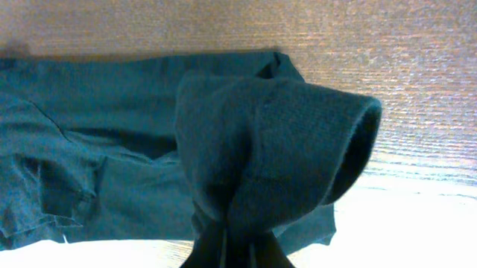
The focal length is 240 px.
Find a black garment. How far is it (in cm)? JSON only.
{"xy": [95, 184], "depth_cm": 22.8}
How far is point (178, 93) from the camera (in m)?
0.19
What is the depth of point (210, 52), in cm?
19.4
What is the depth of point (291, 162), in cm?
8.7
